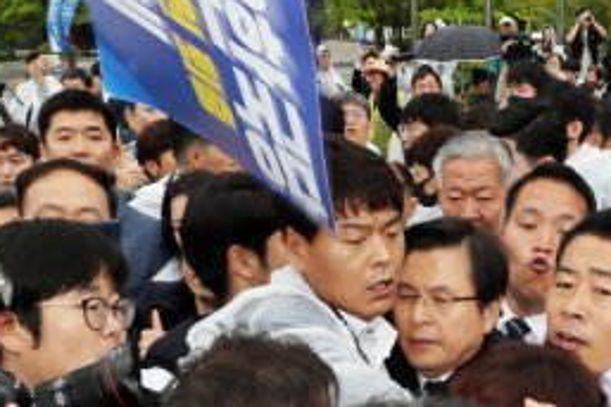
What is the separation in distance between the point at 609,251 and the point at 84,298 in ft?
5.35

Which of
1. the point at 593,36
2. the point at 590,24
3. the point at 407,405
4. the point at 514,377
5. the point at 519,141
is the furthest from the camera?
the point at 593,36

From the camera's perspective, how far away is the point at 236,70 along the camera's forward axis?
7.14ft

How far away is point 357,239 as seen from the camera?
341cm

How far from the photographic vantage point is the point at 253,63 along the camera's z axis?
2.09m

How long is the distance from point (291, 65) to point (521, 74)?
7790mm

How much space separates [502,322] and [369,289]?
1125 millimetres

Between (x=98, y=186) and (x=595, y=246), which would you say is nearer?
(x=595, y=246)

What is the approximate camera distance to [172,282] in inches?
185

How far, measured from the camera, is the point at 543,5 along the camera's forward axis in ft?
128

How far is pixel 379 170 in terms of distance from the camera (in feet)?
11.4

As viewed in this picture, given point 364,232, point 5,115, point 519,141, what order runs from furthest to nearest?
point 5,115 > point 519,141 > point 364,232

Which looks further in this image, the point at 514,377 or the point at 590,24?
the point at 590,24

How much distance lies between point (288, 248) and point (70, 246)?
0.88 meters

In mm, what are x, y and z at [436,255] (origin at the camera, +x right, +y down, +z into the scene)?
(377, 151, 3508)

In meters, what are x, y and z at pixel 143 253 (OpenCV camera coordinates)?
(-0.67, 0.21, 4.90)

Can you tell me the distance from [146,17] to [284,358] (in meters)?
0.74

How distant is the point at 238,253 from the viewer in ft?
12.0

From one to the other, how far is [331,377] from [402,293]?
1.21m

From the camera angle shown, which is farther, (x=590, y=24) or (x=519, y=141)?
(x=590, y=24)

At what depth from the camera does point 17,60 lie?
3599 centimetres

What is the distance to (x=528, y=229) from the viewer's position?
178 inches

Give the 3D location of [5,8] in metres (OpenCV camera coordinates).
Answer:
(-6.66, -4.34, 26.25)
